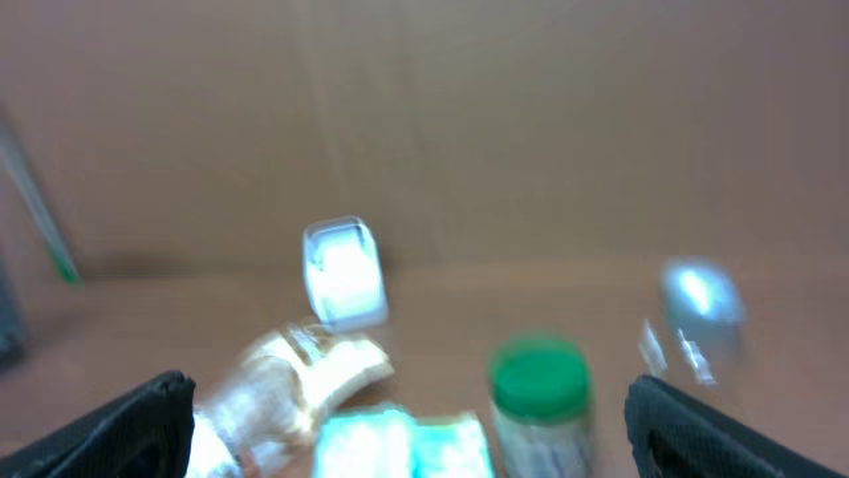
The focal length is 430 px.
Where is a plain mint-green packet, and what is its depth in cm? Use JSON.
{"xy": [376, 444], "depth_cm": 31.2}
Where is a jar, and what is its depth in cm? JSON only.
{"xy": [540, 383], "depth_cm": 26.3}
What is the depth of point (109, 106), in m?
0.732
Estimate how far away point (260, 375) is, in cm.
38.3
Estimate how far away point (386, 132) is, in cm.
61.0
